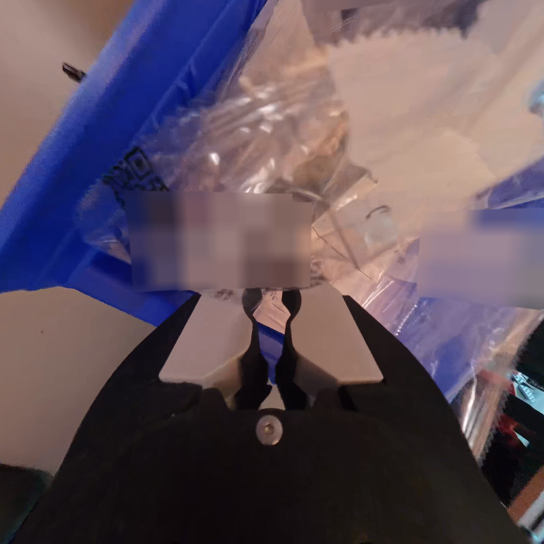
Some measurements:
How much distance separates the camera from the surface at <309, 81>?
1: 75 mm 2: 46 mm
1
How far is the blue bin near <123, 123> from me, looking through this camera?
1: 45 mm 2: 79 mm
2
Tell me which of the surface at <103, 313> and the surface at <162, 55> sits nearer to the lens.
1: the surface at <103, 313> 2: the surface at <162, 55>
2
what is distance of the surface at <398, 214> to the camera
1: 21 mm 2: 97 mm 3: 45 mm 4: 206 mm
2
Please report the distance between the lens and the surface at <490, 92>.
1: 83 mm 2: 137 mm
1
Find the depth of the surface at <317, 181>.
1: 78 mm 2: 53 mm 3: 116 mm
1
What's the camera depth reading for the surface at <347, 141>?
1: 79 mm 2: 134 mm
1
